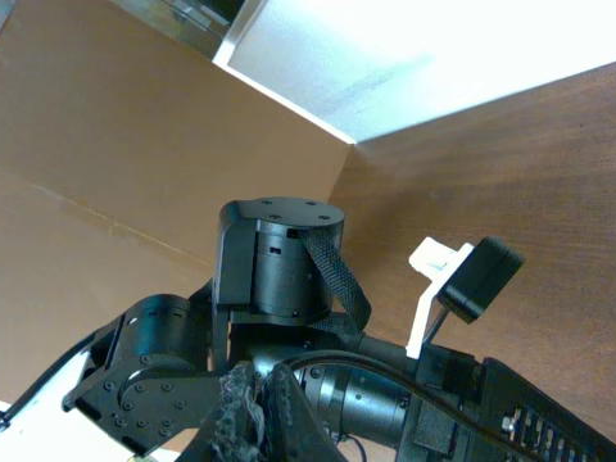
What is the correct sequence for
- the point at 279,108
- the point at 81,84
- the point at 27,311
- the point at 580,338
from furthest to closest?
the point at 279,108 → the point at 81,84 → the point at 27,311 → the point at 580,338

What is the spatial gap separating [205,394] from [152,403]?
2.8 cm

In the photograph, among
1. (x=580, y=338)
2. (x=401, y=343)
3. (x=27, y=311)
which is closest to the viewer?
(x=580, y=338)

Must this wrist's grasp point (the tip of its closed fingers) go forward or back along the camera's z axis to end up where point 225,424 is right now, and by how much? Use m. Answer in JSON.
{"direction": "back", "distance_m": 0.031}

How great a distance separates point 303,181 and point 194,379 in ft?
2.688

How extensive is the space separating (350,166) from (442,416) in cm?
83.7

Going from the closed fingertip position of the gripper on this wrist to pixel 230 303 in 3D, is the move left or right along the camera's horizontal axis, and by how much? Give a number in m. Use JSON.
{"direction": "left", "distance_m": 0.032}

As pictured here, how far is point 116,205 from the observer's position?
819 millimetres

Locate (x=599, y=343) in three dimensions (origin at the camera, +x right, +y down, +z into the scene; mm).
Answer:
(255, 99, 389)

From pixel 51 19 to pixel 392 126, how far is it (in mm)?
721

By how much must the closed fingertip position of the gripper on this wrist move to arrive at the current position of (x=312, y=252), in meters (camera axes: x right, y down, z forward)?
(0.011, -0.024, 0.115)

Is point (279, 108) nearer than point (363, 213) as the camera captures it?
No

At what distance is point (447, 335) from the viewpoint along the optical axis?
1.746ft

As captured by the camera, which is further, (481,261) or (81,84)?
(81,84)

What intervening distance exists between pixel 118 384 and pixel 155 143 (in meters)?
0.739

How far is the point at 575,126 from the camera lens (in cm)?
51.3

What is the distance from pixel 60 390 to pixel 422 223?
559 mm

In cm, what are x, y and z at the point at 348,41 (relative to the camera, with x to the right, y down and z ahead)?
(6.4, -30.5, 67.8)

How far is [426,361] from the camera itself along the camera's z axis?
21.9 cm

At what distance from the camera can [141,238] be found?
2.755ft

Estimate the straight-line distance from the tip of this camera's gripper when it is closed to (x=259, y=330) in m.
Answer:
0.146

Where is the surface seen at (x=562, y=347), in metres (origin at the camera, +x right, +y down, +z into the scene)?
(0.238, 0.109, 0.412)

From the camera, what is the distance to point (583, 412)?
375 mm

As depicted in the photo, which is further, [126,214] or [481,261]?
[126,214]

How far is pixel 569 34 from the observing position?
0.501 metres

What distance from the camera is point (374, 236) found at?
30.43 inches

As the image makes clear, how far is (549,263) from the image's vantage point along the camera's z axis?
1.514 feet
